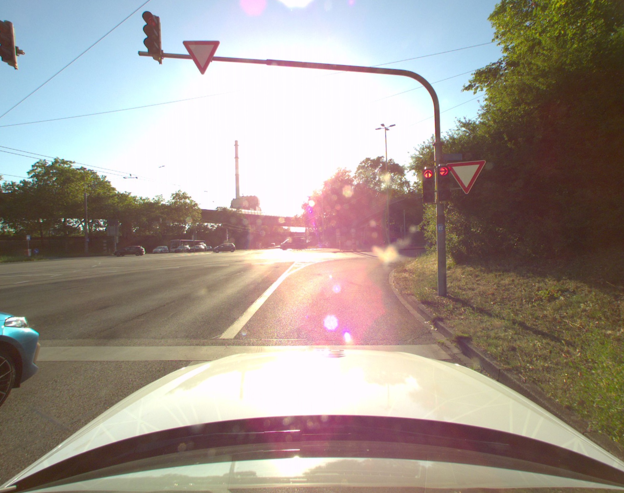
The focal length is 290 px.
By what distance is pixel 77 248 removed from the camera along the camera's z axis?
2628 inches

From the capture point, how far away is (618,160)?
6434 millimetres

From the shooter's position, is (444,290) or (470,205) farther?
(470,205)

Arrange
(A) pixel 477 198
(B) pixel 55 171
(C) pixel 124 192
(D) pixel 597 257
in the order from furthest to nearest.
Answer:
(C) pixel 124 192 > (B) pixel 55 171 > (A) pixel 477 198 > (D) pixel 597 257

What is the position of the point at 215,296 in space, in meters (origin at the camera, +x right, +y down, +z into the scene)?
(-2.73, 1.38, 8.32)

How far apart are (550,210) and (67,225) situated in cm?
7034

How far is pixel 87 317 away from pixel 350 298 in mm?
5808

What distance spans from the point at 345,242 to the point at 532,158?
6621 centimetres

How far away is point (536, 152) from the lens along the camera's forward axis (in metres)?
7.35

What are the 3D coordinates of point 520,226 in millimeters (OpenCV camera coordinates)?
(5597, -539, 7713)

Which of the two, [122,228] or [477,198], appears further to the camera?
[122,228]

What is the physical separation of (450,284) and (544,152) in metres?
4.16

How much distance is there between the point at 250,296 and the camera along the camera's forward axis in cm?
803

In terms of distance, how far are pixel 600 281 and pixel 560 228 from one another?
184 centimetres

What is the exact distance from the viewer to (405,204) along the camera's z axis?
4405cm

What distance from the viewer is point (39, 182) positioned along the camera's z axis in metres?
54.4

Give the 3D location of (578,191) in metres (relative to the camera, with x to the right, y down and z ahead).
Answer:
(6.06, -1.24, 6.49)

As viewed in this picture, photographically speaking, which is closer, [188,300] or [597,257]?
[597,257]

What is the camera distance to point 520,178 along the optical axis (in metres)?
7.44

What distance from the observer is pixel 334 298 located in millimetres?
7550

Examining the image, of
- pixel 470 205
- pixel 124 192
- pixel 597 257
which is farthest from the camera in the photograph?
pixel 124 192

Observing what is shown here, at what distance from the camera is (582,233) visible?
6.50m

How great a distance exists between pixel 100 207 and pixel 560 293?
69.4 metres
